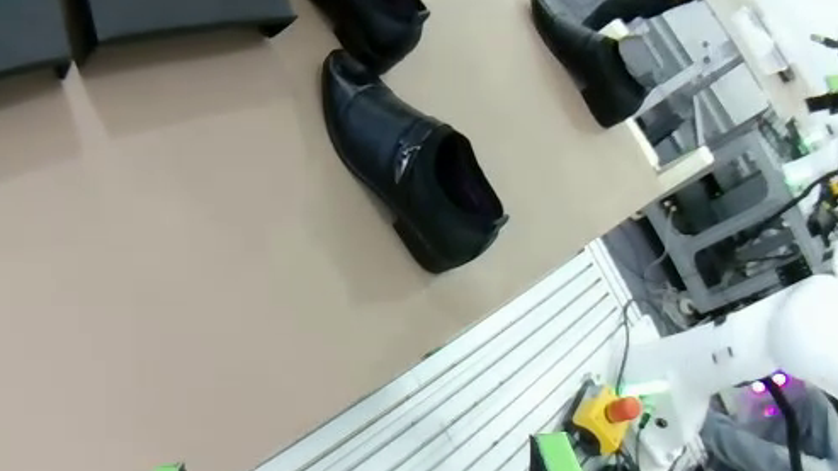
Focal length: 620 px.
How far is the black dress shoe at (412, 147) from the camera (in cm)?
63.3
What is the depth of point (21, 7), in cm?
41.9
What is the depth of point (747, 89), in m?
3.536
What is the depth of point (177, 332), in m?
0.487
